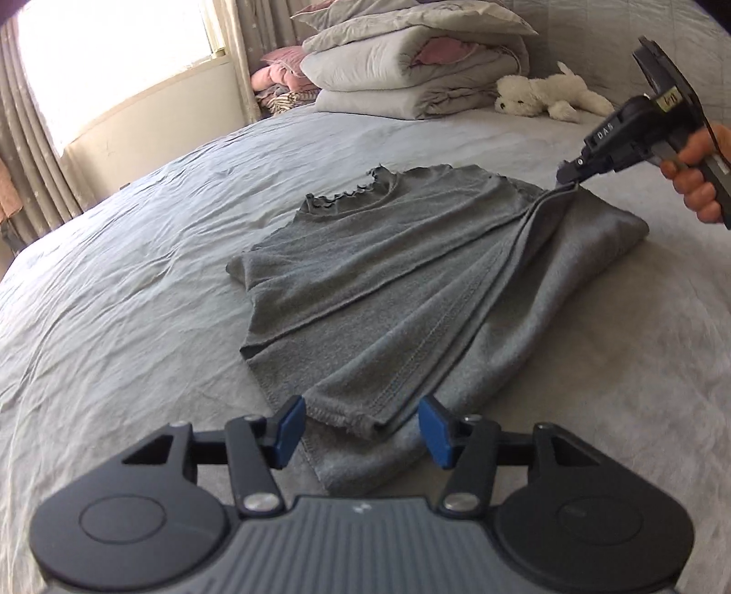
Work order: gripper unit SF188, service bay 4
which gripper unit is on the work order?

The work order lists gripper unit SF188.

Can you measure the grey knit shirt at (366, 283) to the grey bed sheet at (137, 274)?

0.356 m

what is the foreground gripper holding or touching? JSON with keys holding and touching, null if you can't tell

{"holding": null, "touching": "grey garment"}

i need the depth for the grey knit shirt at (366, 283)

0.275 m

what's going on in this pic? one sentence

A grey garment lies partly folded on a bed, with a black gripper in the foreground and a hand holding another black gripper tool at the right.

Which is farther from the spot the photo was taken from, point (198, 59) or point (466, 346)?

point (198, 59)

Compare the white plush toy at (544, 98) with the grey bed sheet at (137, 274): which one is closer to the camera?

the grey bed sheet

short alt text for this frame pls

Grippers folding grey garment on bed

